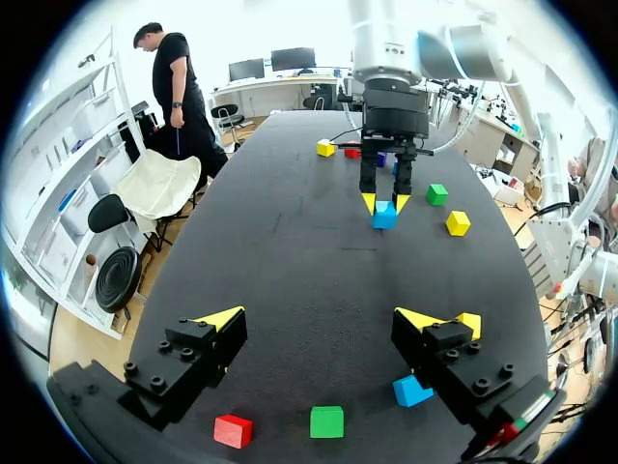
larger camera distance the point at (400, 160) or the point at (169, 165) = point at (169, 165)
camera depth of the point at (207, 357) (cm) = 6.0
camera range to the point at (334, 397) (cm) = 16.3
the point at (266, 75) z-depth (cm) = 227.4
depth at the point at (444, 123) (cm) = 182.1
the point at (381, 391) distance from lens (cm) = 16.4
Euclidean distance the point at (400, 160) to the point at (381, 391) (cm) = 28.7
